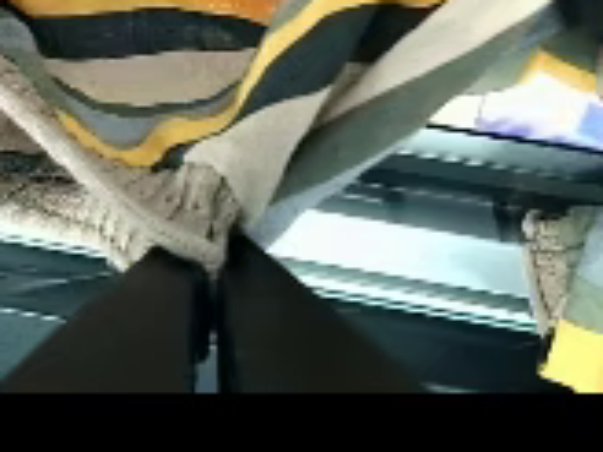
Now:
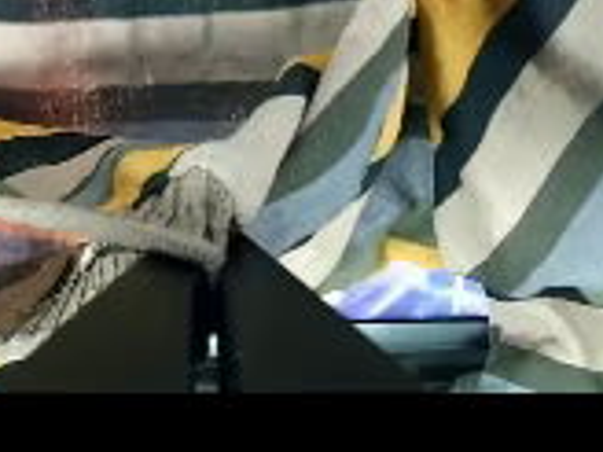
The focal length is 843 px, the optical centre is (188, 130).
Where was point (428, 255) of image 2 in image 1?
[582, 77]
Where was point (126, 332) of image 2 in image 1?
on the gripper
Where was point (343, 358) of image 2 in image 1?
on the gripper
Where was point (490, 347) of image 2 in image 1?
out of view
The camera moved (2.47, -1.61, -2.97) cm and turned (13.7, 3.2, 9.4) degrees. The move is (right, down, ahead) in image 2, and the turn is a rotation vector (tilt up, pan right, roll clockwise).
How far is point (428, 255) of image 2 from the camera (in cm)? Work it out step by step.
Match in image 1: (582, 77)
Lens distortion: small
With the camera's turn undone = (582, 77) rotated by (-13.7, -3.2, -9.4) degrees = (531, 219)
Parallax in x = 531 - 428 = 103 px
Pixels from centre = 531 - 188 = 343 px
Depth = (focal length × move right - pixels from centre × move ahead) / parallax = (843 × 2.47 - 343 × (-2.97)) / 103 = (2082.21 - (-1018.71)) / 103 = 3100.92 / 103 = 30.1 cm
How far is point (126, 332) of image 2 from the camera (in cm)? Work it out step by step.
Match in image 1: it moves with the camera, so can't triangulate
Estimated depth ≈ 11.1 cm
